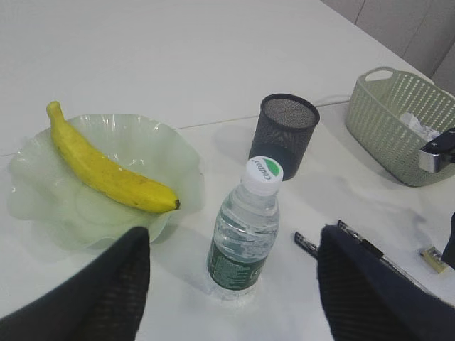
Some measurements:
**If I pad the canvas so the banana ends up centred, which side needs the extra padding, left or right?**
left

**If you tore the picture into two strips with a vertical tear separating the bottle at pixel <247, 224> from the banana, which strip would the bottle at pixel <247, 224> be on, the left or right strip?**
right

